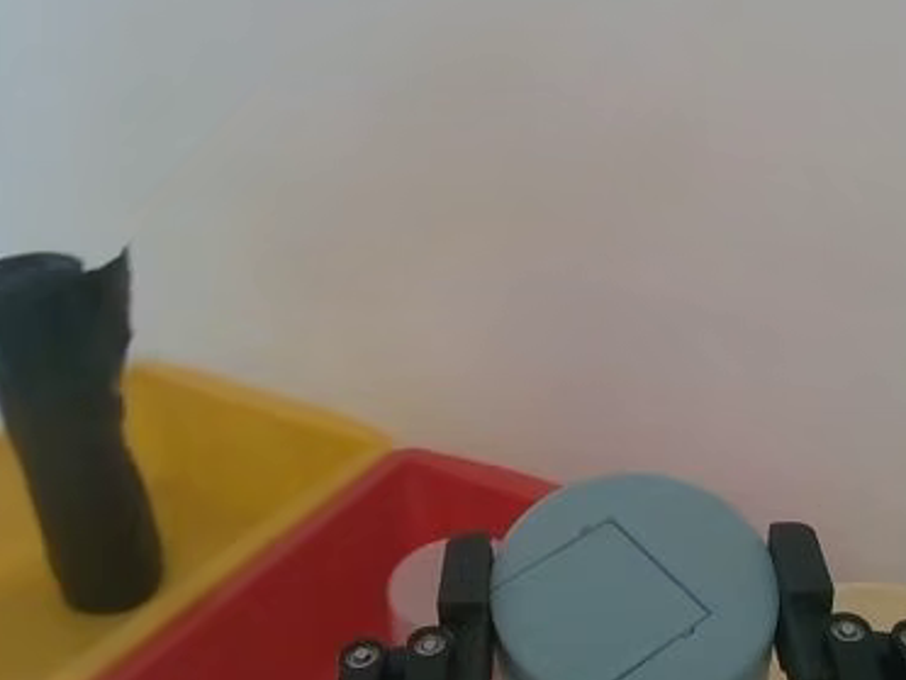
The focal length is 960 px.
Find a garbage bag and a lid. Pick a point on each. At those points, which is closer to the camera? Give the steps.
Garbage bag: at (47, 322), depth ≈ 28.8 cm
Lid: at (632, 591), depth ≈ 16.1 cm
Depths: 16.1 < 28.8
Closer to the camera: lid
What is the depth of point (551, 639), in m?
0.16
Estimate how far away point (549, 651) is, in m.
0.15
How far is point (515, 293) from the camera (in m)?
0.46
